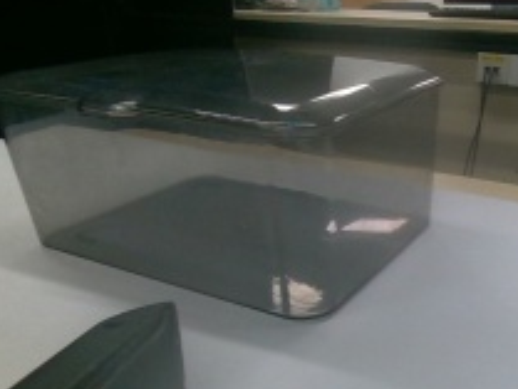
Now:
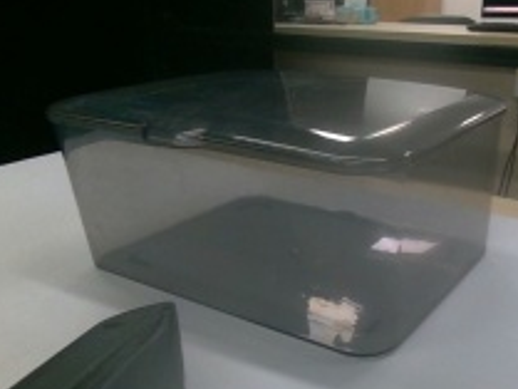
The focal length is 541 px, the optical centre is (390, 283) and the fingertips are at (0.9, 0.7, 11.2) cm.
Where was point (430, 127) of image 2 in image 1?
[364, 96]
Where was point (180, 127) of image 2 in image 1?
[114, 98]
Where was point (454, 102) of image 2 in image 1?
[395, 74]
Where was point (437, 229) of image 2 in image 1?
[376, 198]
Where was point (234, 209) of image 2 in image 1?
[183, 189]
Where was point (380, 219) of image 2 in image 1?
[314, 185]
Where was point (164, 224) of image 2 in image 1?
[107, 199]
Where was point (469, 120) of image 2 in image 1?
[406, 90]
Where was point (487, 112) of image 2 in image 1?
[425, 83]
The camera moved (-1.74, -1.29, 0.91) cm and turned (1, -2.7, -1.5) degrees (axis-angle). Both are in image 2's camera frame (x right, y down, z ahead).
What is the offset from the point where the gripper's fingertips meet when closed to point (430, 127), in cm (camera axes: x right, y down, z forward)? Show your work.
In image 1: (364, 96)
Lens distortion: small
Without the rotation = (364, 96) rotated by (-1, 2.7, 1.5) degrees = (394, 106)
Shift in x = 394 - 430 = -36 px
Pixels from centre = 394 - 390 = 4 px
Depth = (focal length × move right - pixels from centre × move ahead) / shift = (541 × (-1.74) - 4 × 0.91) / (-36) = (-941.34 - 3.64) / (-36) = -944.98 / (-36) = 26.2 cm
Right of the camera = (x - centre x) × depth / focal length = (430 - 390) × 26.2 / 541 = 1.9 cm
Down from the camera = (y - centre y) × depth / focal length = (127 - 283) × 26.2 / 541 = -7.6 cm
From the fingertips = (right, down, depth) - fingertips = (1.9, -7.6, 26.2) - (0.9, 0.7, 11.2) = (1.0, -8.3, 15.0) cm
Between the fingers? no
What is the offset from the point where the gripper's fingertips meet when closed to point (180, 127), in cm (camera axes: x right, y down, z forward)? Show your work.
In image 1: (114, 98)
Lens distortion: small
Without the rotation = (114, 98) rotated by (-1, 2.7, 1.5) degrees = (152, 106)
Shift in x = 152 - 180 = -28 px
Pixels from centre = 152 - 390 = -238 px
Depth = (focal length × move right - pixels from centre × move ahead) / shift = (541 × (-1.74) - (-238) × 0.91) / (-28) = (-941.34 - (-216.58)) / (-28) = -724.76 / (-28) = 25.9 cm
Right of the camera = (x - centre x) × depth / focal length = (180 - 390) × 25.9 / 541 = -10.1 cm
Down from the camera = (y - centre y) × depth / focal length = (127 - 283) × 25.9 / 541 = -7.5 cm
From the fingertips = (right, down, depth) - fingertips = (-10.1, -7.5, 25.9) - (0.9, 0.7, 11.2) = (-11.0, -8.2, 14.7) cm
Between the fingers? no
